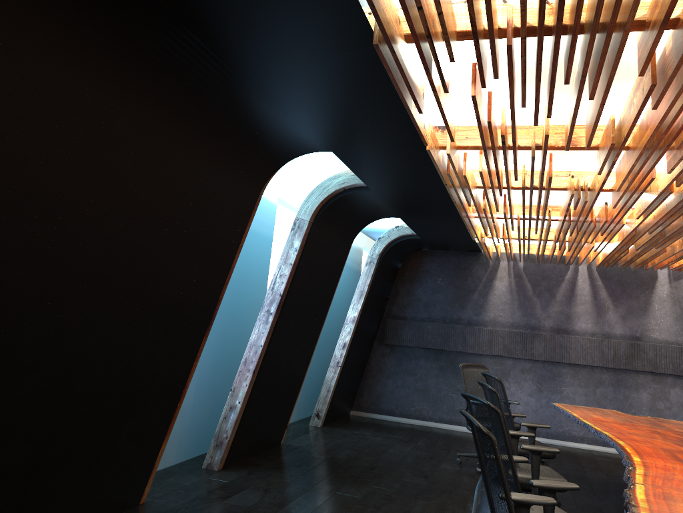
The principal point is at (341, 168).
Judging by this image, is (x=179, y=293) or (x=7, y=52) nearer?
(x=7, y=52)

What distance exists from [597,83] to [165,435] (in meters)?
4.26

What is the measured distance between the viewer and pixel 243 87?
12.7ft

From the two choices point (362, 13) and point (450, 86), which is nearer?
point (362, 13)

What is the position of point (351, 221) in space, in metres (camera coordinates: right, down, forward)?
(0.13, 0.68, 7.50)

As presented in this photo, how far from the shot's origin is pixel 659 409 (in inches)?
365

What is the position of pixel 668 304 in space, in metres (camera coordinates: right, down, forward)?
(5.38, 2.24, 9.62)

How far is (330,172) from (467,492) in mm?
4109

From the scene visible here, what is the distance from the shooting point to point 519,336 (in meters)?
10.1

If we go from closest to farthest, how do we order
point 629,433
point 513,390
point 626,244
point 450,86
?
point 450,86 → point 629,433 → point 626,244 → point 513,390

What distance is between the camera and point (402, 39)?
3.05 metres

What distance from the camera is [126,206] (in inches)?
145

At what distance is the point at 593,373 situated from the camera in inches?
380

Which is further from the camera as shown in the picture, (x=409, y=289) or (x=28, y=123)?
(x=409, y=289)

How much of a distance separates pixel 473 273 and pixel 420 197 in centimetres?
463

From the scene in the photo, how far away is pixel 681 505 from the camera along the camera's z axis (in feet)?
10.4

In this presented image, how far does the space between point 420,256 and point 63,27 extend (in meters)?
8.96

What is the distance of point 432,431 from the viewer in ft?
31.7

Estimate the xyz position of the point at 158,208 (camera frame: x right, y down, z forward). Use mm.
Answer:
(-1244, 268, 3973)

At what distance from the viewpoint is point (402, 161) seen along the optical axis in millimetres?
5229

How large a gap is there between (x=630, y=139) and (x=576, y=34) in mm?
2251

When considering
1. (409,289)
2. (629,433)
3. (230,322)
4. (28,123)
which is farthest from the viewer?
(409,289)

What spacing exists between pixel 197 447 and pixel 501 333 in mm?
5727
